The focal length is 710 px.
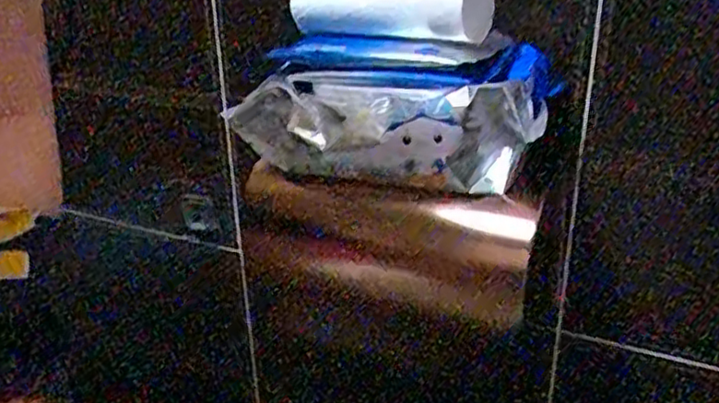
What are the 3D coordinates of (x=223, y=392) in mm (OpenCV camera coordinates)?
(-137, 193, 715)

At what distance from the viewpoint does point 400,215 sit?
18.70 inches

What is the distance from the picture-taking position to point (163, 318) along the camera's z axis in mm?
714

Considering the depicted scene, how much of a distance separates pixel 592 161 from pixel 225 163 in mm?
329

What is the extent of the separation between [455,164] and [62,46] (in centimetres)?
43.7

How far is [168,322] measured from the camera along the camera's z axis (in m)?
0.71

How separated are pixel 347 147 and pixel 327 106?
0.109ft

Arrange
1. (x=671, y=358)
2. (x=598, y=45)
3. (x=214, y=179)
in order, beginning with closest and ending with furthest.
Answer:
(x=598, y=45)
(x=671, y=358)
(x=214, y=179)

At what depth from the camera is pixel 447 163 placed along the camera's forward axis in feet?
1.36

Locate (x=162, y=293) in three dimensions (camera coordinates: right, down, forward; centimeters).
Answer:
(-19.7, 9.2, 71.2)

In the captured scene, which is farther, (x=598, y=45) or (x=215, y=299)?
(x=215, y=299)

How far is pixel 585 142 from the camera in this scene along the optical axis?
0.48 meters

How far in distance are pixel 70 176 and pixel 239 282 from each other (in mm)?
196

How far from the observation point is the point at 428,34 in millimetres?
440

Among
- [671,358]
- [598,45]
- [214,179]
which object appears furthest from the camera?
[214,179]

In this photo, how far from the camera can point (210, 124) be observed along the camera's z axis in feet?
2.10

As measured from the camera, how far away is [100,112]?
67.4cm

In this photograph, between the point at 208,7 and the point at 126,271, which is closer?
the point at 208,7

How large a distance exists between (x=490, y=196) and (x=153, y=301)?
16.48 inches

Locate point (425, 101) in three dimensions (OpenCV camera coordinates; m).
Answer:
(0.038, -0.058, 0.414)

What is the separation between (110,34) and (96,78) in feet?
0.15

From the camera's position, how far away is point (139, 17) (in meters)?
0.64
